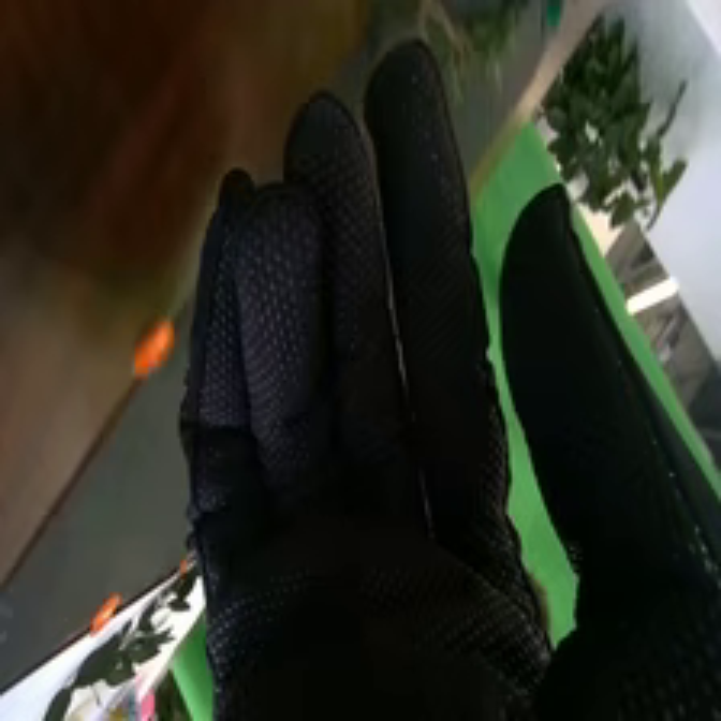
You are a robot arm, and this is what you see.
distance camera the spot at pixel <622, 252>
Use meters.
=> 3.13 m.
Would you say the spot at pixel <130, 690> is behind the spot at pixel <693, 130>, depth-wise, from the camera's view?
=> No.
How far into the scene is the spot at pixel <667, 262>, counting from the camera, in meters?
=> 3.00 m.
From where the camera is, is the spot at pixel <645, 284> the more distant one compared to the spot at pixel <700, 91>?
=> Yes.
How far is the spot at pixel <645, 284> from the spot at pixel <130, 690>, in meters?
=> 3.89 m.
